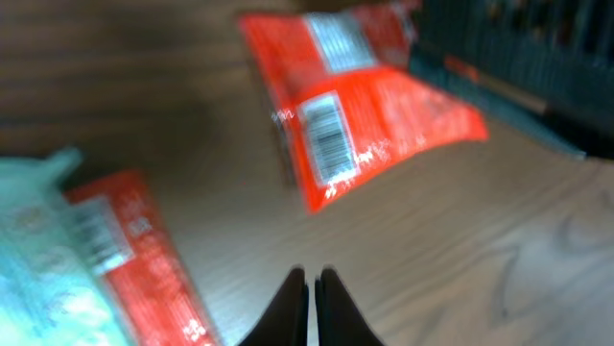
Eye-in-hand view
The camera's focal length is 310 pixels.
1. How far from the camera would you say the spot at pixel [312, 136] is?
16.4cm
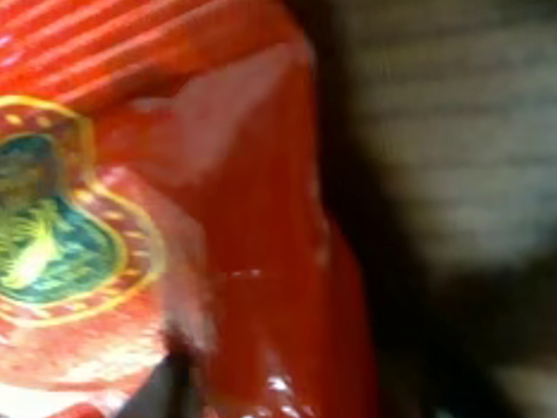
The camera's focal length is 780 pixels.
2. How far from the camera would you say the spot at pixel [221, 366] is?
8.4cm
